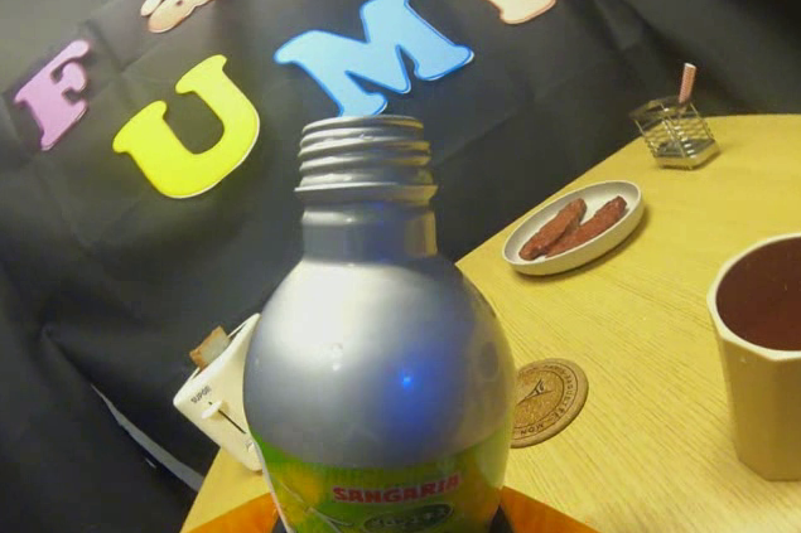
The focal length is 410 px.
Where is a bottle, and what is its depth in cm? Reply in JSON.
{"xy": [377, 387], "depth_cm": 7.4}
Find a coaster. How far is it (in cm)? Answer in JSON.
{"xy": [549, 400], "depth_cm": 30.2}
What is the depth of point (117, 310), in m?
0.76
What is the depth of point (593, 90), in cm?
68.0
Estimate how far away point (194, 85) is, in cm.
65.5
